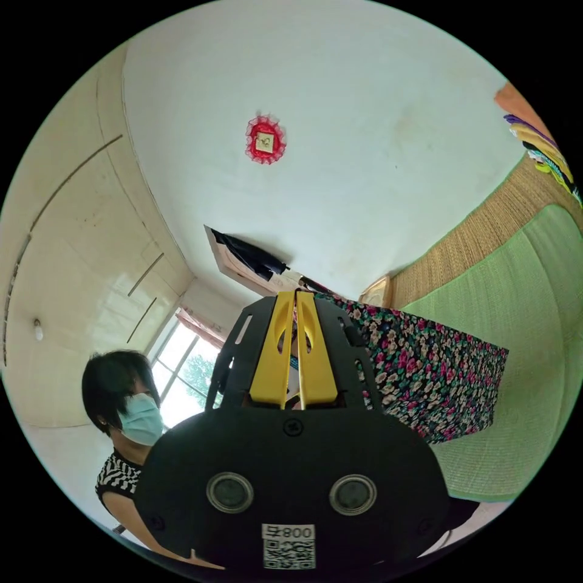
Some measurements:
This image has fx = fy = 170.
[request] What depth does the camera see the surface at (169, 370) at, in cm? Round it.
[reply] The depth is 300 cm.
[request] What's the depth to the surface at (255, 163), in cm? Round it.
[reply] 76 cm from the camera.
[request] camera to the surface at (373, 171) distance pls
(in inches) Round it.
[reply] I'd say 22 in.
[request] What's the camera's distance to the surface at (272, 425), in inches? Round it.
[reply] 2 in.
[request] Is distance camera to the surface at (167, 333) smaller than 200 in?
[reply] Yes.
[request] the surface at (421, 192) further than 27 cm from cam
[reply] Yes.
